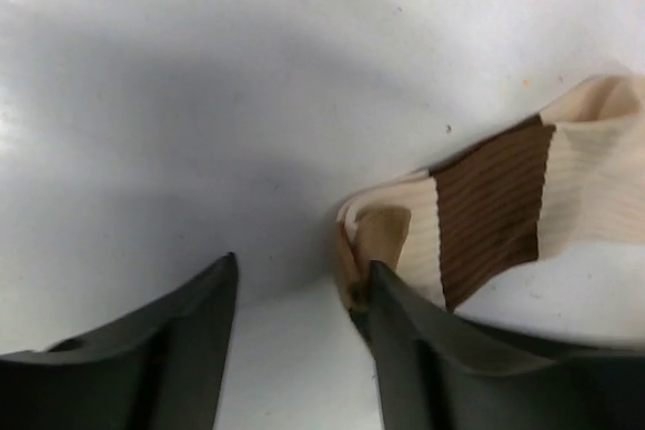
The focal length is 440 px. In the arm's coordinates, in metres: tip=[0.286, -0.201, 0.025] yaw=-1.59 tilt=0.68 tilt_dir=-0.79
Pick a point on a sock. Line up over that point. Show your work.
Sock: pixel (585, 169)
Spot straight below the gripper: (280, 246)
Error right in the picture ~ 0.149 m
Error up in the picture ~ 0.015 m
Picture right, in the arm's axes = (cos(yaw), sin(yaw)) = (cos(-1.59), sin(-1.59)) = (-0.019, -1.000)
Picture up, in the arm's axes = (-sin(yaw), cos(yaw)) = (1.000, -0.019)
Move = error right * picture right + error up * picture up = 0.149 * (-0.019, -1.000) + 0.015 * (1.000, -0.019) = (0.012, -0.149) m
Target = tip + move = (0.286, -0.201) + (0.012, -0.149) = (0.298, -0.350) m
Distance to move = sqrt(0.012**2 + (-0.149)**2) = 0.149 m
Lined up to begin with (within 0.02 m)? 0.149 >= 0.02, so no
